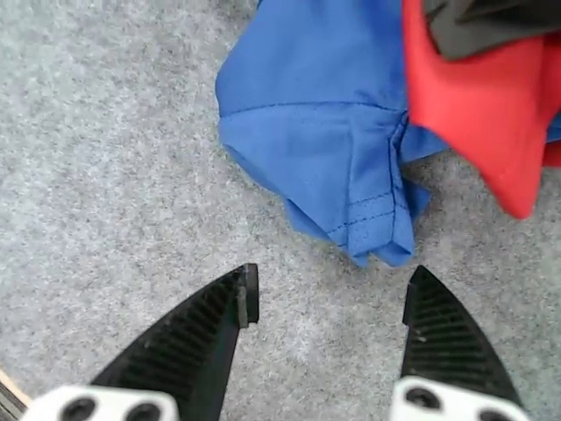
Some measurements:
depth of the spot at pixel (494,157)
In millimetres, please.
~95 millimetres
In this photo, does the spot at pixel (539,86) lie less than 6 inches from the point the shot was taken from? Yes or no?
Yes
